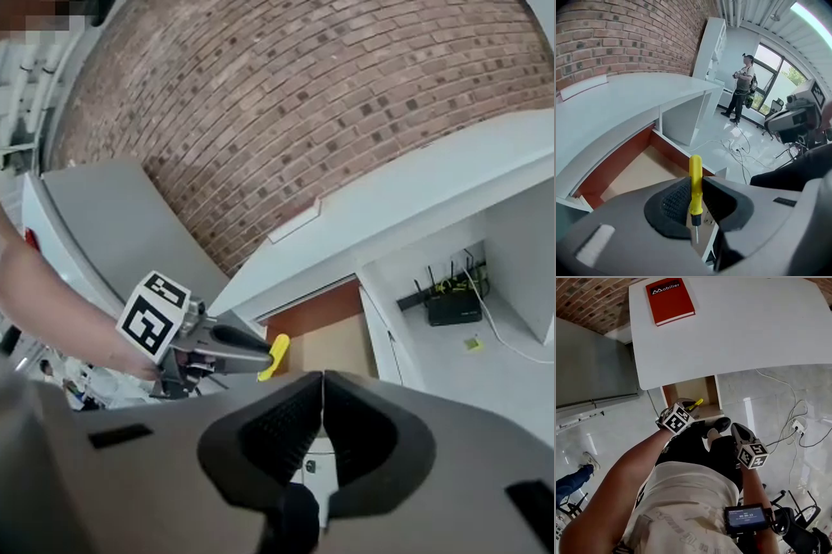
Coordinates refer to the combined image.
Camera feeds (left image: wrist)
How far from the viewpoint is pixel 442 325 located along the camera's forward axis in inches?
26.64

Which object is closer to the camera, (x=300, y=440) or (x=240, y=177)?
(x=300, y=440)

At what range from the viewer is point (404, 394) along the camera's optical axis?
60mm

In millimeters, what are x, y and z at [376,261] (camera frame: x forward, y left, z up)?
(760, -425, 72)

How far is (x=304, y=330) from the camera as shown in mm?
545

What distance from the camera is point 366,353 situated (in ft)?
1.274

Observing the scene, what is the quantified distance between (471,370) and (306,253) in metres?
0.781

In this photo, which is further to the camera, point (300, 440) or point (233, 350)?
point (233, 350)

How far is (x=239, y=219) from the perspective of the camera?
97.4 cm

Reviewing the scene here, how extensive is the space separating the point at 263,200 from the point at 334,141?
409 millimetres

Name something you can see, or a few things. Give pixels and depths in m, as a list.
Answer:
- yellow handle (276, 356): 0.268 m
- drawer (330, 334): 0.493 m

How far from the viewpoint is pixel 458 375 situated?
1.583 ft

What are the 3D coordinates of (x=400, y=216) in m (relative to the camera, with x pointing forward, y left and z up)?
(0.220, -0.164, 0.085)

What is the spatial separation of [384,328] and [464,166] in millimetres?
376

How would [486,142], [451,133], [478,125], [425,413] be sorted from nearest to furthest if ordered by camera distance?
1. [425,413]
2. [486,142]
3. [478,125]
4. [451,133]

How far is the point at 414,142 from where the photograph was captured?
560 mm

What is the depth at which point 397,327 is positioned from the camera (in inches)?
18.94

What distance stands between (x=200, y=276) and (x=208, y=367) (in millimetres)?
788
